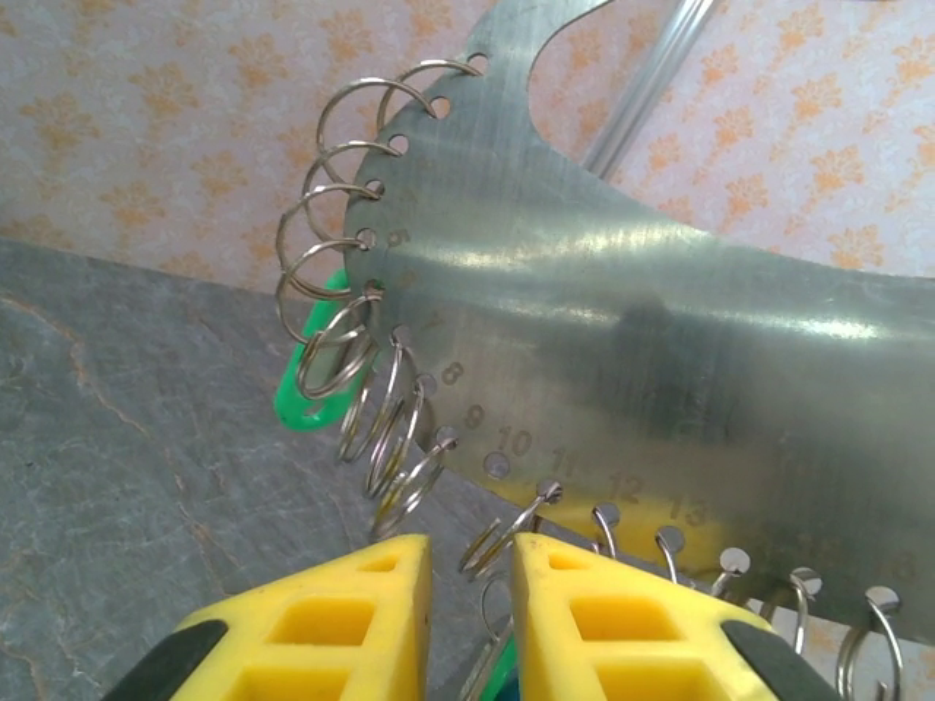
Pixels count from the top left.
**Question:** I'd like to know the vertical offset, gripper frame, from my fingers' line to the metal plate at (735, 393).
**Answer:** 29 mm up

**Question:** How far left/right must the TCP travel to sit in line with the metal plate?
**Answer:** 38 mm to the right

